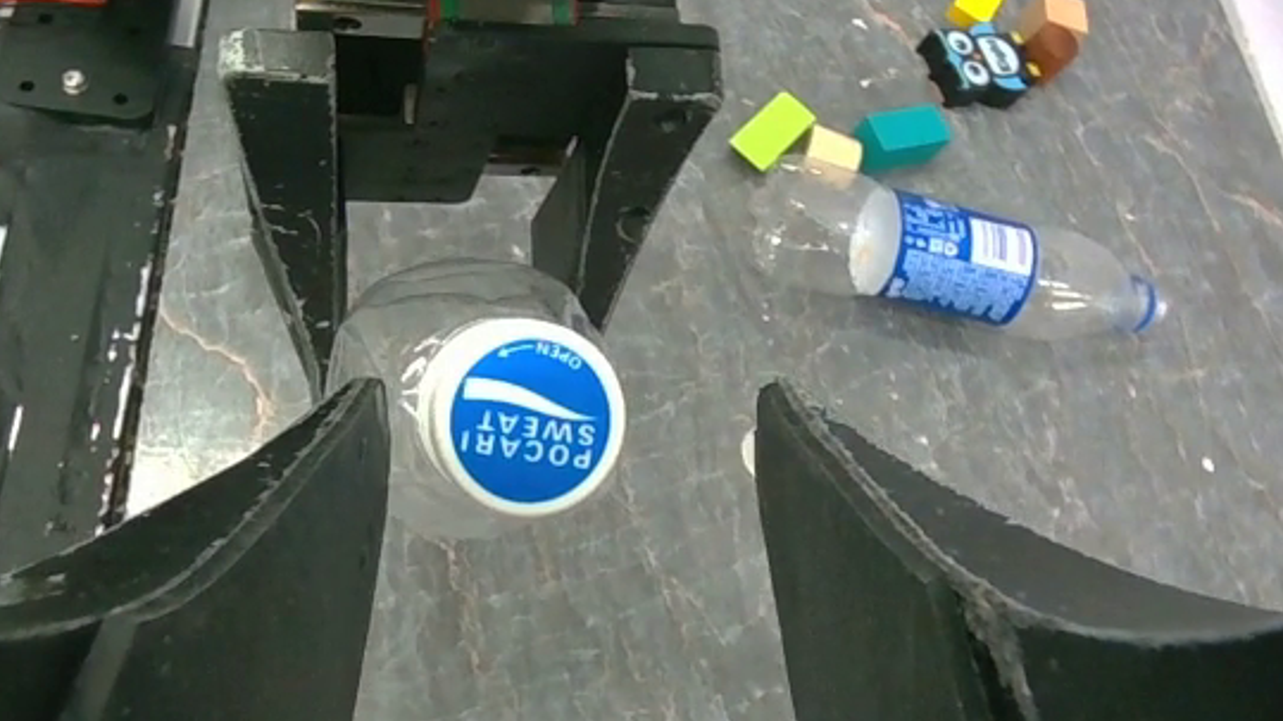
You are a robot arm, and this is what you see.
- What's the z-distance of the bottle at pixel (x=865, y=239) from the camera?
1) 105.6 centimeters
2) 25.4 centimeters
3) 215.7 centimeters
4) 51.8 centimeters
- 4
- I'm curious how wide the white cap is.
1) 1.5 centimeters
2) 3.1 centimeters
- 2
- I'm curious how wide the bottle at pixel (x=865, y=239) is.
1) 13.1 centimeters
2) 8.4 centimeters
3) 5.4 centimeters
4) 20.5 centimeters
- 3
